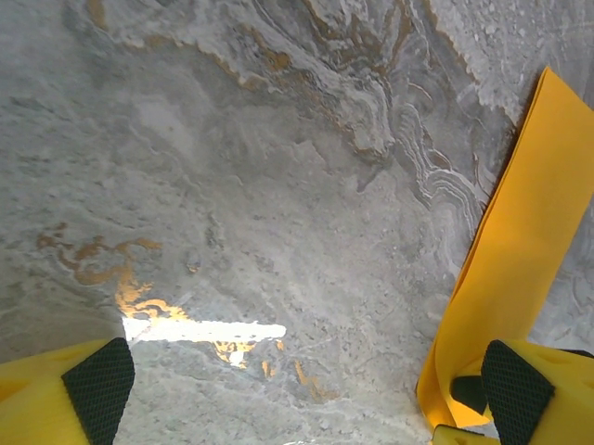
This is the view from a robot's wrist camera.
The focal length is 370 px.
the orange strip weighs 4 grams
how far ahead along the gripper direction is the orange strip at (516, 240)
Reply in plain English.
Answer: It's 108 millimetres.
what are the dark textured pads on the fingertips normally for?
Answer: gripping things without slipping
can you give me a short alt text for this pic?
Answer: robot gripper over a grey marbled surface with an orange strip
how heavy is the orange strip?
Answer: 4 grams
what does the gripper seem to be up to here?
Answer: handling a folded strip
